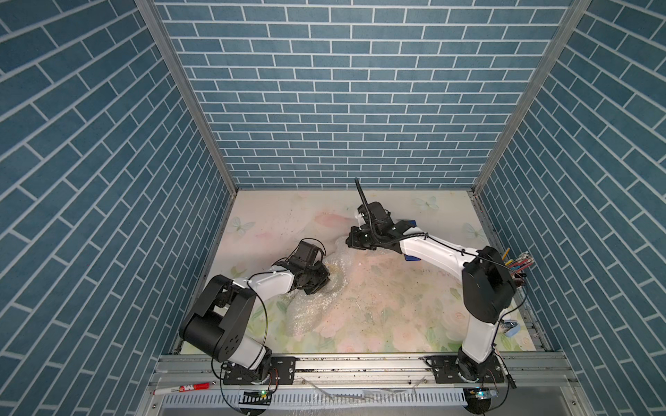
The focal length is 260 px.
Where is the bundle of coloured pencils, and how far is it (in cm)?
(525, 260), 79.8 cm
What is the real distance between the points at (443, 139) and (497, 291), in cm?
73.0
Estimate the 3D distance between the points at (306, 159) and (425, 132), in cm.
51.6
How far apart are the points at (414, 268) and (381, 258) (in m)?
0.130
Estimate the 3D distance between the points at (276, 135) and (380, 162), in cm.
46.0
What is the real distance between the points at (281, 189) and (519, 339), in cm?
111.1
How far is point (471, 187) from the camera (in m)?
1.279
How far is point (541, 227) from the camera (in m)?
0.861
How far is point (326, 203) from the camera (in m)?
1.187
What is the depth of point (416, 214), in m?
1.172
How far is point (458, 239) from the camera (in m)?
1.048
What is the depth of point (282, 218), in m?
1.123
